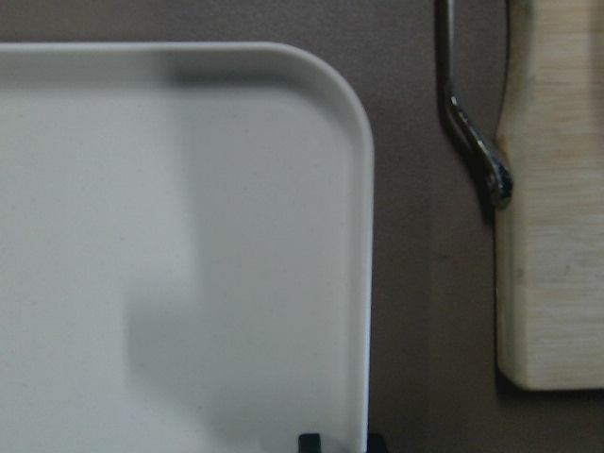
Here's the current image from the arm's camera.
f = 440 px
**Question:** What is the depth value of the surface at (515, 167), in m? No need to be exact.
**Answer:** It's roughly 0.13 m from the lens.

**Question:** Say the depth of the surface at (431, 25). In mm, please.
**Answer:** I'd estimate 142 mm.

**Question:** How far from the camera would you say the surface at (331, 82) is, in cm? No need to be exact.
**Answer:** Roughly 14 cm from the viewpoint.

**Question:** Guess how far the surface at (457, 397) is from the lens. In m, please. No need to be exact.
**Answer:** The surface at (457, 397) sits about 0.15 m away.

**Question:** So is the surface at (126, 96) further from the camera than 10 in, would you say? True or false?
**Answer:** false

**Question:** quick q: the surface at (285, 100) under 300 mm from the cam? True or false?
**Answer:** true

